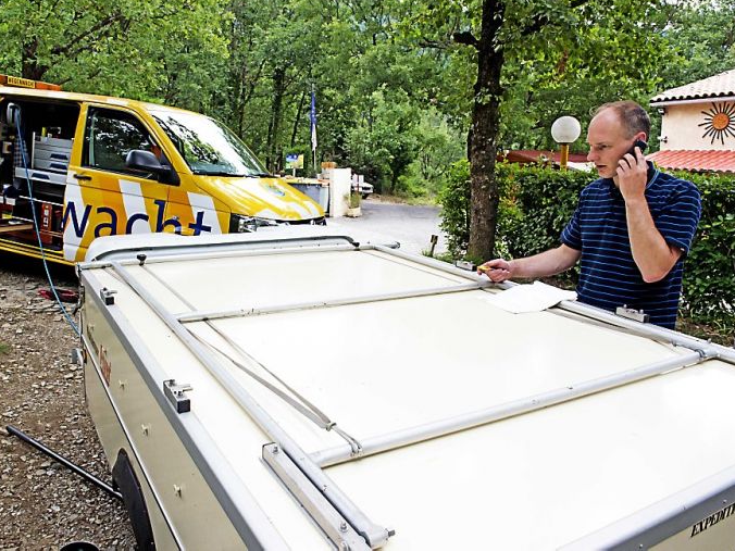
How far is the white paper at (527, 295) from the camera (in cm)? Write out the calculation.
Edges: (497, 306), (574, 291)
Real size ≈ 32.7 cm
Apparent size = √((574 - 497)² + (306 - 291)²) = 78 px
Focal length ≈ 610 px
Distance from the camera = focal length × real size / apparent size = 610 × 32.7 / 78 = 255.7 cm
